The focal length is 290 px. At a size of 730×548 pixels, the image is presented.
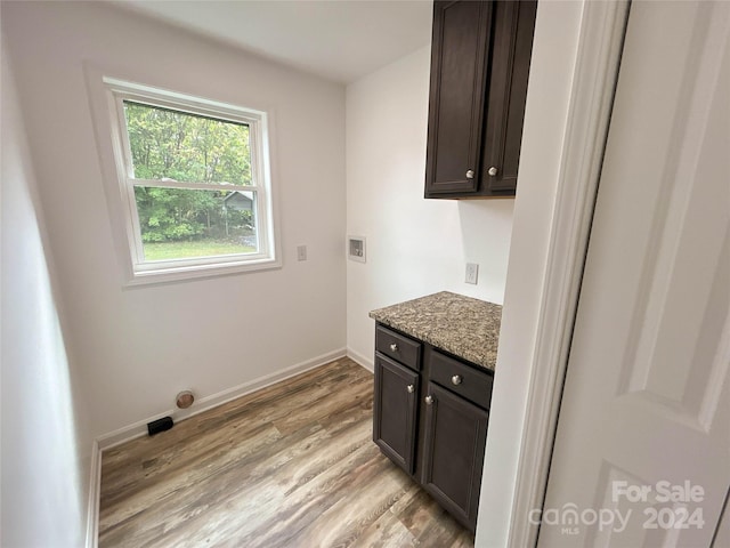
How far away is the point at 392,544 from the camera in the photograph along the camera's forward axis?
4.26 ft

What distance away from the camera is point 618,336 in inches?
26.4

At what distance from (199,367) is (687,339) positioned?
2.42 m

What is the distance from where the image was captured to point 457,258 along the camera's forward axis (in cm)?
188

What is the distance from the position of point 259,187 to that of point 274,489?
1956 millimetres

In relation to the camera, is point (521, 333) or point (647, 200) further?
point (521, 333)

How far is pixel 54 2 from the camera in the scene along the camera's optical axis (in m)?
1.37

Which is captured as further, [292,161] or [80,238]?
[292,161]

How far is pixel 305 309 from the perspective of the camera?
2.57m

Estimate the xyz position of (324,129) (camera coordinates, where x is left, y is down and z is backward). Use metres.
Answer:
(0.33, -1.19, -2.40)

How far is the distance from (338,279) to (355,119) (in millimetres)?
1385

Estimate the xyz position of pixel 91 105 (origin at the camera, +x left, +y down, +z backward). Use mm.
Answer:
(1411, -869, -1502)

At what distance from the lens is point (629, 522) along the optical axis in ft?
2.33

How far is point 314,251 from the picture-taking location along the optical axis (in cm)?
253

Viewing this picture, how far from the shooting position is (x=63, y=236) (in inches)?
59.3

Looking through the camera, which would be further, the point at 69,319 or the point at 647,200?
the point at 69,319

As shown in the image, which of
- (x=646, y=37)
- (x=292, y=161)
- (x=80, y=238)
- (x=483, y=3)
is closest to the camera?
(x=646, y=37)

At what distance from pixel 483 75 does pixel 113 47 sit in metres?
1.89

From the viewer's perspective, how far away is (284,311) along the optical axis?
244cm

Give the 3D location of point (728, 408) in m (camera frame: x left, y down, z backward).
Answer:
(-0.70, 0.26, -0.56)

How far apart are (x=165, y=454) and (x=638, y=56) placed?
262 centimetres

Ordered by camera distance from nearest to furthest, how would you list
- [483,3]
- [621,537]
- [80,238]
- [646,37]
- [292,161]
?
1. [646,37]
2. [621,537]
3. [483,3]
4. [80,238]
5. [292,161]

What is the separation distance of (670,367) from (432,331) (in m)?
0.77
